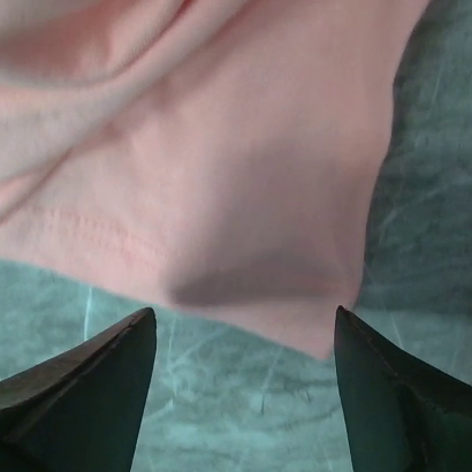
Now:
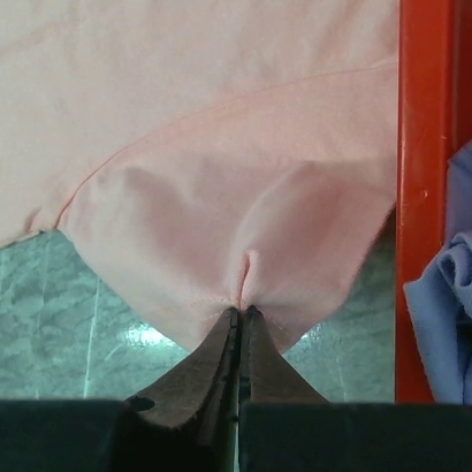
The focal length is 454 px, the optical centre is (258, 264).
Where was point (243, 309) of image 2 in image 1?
moved
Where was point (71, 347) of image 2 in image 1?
hidden
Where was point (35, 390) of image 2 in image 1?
hidden
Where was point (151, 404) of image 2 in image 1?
on the gripper
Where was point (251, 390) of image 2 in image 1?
on the gripper
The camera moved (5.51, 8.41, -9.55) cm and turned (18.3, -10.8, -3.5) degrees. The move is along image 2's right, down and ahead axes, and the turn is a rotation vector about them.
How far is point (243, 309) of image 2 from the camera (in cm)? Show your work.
Same point in image 1: it moved, so can't triangulate
Estimated depth ~ 15.0 cm
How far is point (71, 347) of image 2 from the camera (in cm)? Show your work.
Same point in image 1: hidden, so can't triangulate
Estimated depth ~ 28.7 cm
